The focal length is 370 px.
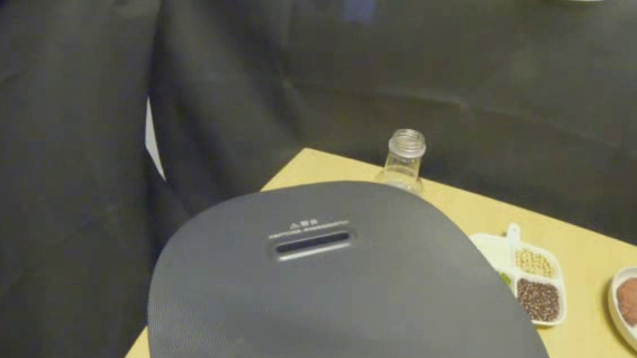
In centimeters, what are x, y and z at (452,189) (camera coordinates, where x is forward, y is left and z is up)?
(65.5, -25.5, -1.9)

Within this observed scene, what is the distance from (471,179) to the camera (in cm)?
63.8

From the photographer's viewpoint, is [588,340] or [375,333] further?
[588,340]

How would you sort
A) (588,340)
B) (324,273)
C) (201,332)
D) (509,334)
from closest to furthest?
(509,334), (201,332), (324,273), (588,340)

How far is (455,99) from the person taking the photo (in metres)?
0.573

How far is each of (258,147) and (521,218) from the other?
21.85 inches

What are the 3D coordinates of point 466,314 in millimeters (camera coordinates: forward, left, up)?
(164, -76, -82)

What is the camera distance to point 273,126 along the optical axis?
723 millimetres

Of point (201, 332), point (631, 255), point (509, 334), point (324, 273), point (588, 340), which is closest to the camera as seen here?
point (509, 334)

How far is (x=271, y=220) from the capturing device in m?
0.232

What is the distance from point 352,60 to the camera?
60.2 cm

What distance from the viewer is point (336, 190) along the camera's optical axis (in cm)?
25.1

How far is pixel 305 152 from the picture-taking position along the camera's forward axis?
732 mm

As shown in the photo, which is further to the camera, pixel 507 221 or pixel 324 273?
pixel 507 221

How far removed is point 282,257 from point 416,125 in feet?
1.598

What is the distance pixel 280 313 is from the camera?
177 millimetres

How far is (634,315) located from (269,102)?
0.780 m

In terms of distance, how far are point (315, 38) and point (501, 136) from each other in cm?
39.0

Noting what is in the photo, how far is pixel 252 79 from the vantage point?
680mm

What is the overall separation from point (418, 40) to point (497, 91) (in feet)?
0.542

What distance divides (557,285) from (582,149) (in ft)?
0.986

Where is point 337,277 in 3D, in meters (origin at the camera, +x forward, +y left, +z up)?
(0.193, -0.009, -0.062)
